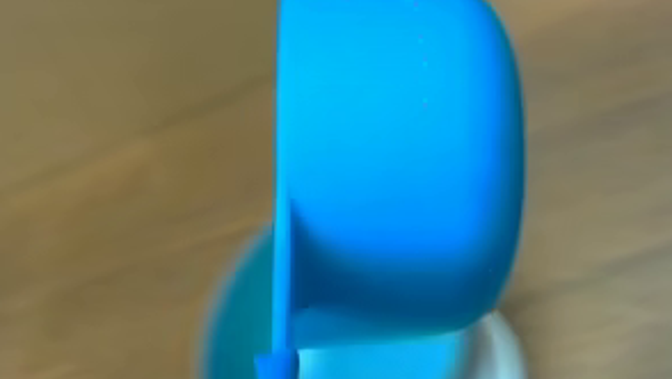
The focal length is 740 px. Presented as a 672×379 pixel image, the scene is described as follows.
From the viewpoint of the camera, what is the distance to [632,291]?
0.422m

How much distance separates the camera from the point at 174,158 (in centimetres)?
73.3

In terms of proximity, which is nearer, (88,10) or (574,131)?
(574,131)

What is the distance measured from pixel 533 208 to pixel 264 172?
9.98 inches

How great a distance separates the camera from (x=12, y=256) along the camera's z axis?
0.813 meters

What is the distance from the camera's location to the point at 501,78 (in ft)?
0.375

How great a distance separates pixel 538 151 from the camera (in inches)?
19.82

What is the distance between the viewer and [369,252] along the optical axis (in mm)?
103

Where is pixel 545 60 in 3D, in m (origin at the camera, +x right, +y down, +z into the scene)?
(0.148, -0.091, 0.543)

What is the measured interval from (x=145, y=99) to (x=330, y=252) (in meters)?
0.676

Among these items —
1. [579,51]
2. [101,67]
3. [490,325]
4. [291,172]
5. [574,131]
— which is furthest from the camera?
[101,67]

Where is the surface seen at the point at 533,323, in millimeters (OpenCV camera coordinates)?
(117, 80, 443)

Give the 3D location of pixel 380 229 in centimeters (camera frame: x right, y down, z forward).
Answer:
(0.6, 0.6, 10.3)

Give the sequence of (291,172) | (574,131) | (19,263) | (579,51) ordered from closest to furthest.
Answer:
(291,172) → (574,131) → (579,51) → (19,263)

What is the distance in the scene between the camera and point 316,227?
0.331 feet

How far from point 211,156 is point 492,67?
1.992 ft

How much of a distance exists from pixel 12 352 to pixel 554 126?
0.554 m

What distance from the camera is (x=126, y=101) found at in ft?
2.452

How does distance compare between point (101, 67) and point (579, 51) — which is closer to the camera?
point (579, 51)

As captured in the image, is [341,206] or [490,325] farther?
[490,325]

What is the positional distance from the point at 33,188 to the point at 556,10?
2.024 feet

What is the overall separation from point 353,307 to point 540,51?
47.8 cm

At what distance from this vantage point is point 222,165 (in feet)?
2.244
